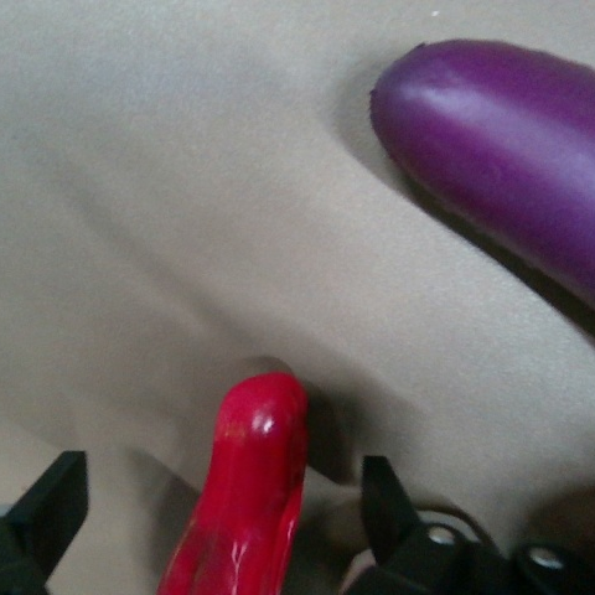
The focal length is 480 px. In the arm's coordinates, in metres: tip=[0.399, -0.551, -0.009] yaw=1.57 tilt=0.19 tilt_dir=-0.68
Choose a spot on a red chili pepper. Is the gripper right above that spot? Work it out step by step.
Red chili pepper: pixel (233, 550)
Spot straight below the gripper: (225, 484)
Gap right in the image ≈ 0.009 m
Gap up in the image ≈ 0.004 m
Image right, in the arm's axes = (cos(yaw), sin(yaw)) = (cos(1.57), sin(1.57)) = (0.001, 1.000)
Image up, in the arm's axes = (-sin(yaw), cos(yaw)) = (-1.000, 0.001)
Move = gap right · image right + gap up · image up = 0.009 · (0.001, 1.000) + 0.004 · (-1.000, 0.001) = (-0.004, 0.009) m
Goal = tip + move = (0.399, -0.551) + (-0.004, 0.009) = (0.395, -0.542) m
Length of the move = √((-0.004)² + 0.009²) = 0.010 m
Lined up (within 0.02 m)? 0.010 < 0.02, so yes
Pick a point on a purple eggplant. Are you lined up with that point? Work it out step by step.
Purple eggplant: pixel (526, 141)
Spot straight below the gripper: (225, 484)
Gap right in the image ≈ 0.072 m
Gap up in the image ≈ 0.107 m
Image right, in the arm's axes = (cos(yaw), sin(yaw)) = (cos(1.57), sin(1.57)) = (0.001, 1.000)
Image up, in the arm's axes = (-sin(yaw), cos(yaw)) = (-1.000, 0.001)
Move = gap right · image right + gap up · image up = 0.072 · (0.001, 1.000) + 0.107 · (-1.000, 0.001) = (-0.107, 0.072) m
Goal = tip + move = (0.399, -0.551) + (-0.107, 0.072) = (0.292, -0.479) m
Length of the move = √((-0.107)² + 0.072²) = 0.129 m
Lined up (within 0.02 m)? 0.129 ≥ 0.02, so no
